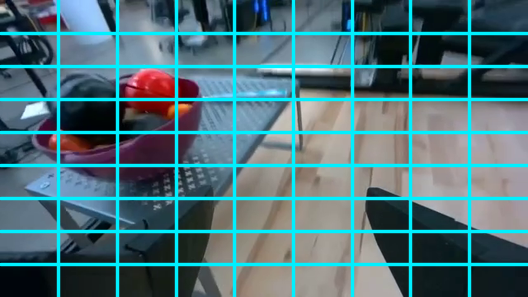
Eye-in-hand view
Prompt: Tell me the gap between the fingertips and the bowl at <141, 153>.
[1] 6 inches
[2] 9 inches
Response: 1

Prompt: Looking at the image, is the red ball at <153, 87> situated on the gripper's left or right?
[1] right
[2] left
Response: 2

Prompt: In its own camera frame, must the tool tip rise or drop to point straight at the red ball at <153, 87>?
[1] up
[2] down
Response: 1

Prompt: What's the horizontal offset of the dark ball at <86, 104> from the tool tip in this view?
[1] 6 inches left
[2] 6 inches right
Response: 1

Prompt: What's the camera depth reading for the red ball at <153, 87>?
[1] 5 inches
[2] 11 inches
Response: 2

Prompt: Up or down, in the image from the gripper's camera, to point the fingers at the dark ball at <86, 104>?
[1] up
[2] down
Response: 1

